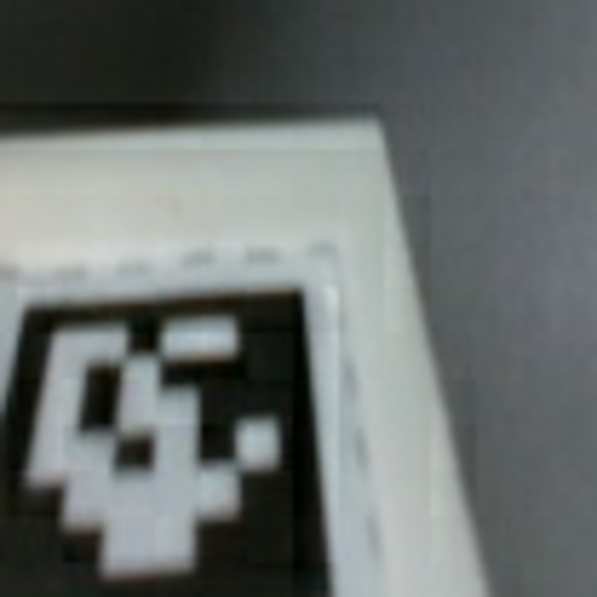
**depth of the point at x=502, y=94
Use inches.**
around 4.7 in

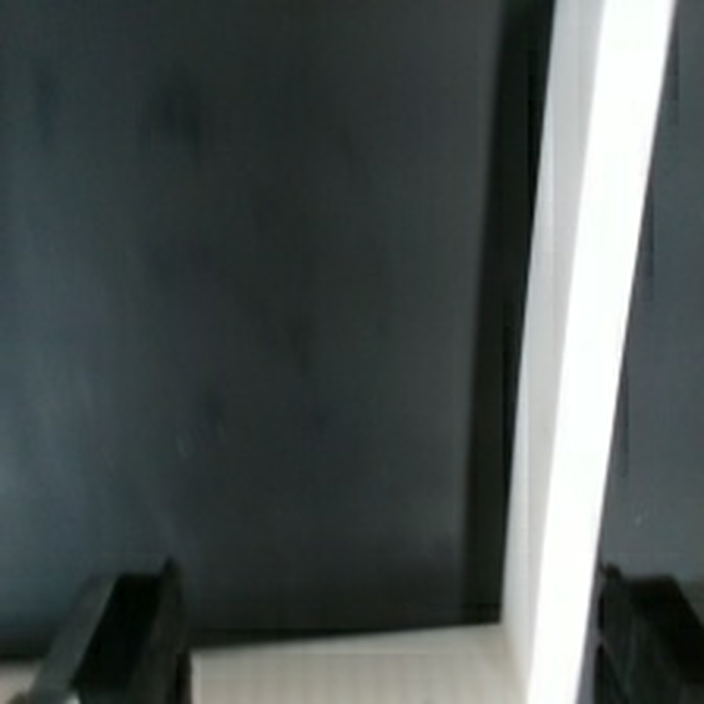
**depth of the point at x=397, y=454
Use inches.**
around 8.0 in

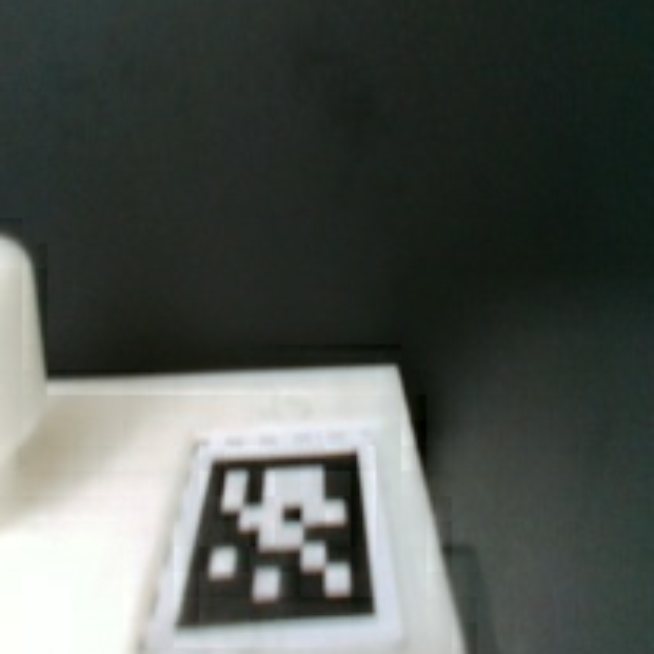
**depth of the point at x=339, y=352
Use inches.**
around 3.5 in

